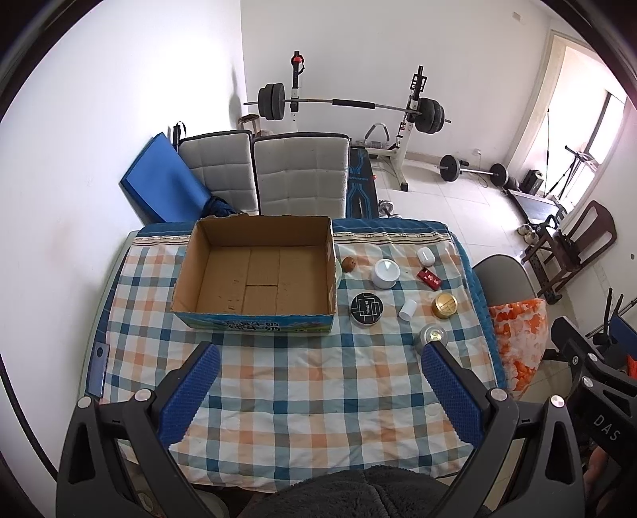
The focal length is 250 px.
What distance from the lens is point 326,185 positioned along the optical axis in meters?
0.983

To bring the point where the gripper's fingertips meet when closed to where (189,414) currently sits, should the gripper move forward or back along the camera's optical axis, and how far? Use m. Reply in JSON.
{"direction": "back", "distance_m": 0.056}

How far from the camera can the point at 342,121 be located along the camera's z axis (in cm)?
192.1

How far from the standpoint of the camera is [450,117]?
1.817 meters

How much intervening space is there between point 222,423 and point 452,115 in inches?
109.13

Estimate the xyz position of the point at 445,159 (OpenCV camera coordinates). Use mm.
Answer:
(1263, -1107, 2020)

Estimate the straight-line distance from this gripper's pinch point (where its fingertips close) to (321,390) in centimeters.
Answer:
37.4

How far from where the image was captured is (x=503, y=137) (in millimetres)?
1869

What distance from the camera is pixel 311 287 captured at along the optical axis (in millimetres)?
575

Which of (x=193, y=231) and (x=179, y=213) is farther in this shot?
(x=179, y=213)

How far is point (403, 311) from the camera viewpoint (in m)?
0.530

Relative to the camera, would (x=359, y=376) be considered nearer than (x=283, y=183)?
Yes

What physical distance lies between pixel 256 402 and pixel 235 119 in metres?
1.985

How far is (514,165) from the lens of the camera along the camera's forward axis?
2.084 m

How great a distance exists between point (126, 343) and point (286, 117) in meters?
2.024

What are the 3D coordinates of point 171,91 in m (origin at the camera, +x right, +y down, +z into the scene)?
(-0.667, -0.810, 0.722)

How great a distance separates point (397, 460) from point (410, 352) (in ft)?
0.793

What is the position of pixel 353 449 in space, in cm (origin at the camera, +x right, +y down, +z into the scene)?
(6.5, 34.0, 37.1)

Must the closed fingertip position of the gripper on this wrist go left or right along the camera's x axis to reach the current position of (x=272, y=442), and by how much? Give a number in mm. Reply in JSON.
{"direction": "left", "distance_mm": 89}

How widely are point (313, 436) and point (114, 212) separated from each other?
0.876 meters

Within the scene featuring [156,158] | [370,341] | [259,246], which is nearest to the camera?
[370,341]

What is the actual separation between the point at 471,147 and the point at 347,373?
2.771m

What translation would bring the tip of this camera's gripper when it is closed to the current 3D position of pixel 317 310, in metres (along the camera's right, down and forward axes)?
(-0.004, 0.054, 0.413)

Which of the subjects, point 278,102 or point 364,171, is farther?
point 364,171

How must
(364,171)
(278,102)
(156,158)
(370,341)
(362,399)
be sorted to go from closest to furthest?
(362,399) < (370,341) < (156,158) < (278,102) < (364,171)

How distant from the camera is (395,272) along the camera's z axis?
58.3cm

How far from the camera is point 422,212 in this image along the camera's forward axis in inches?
71.68
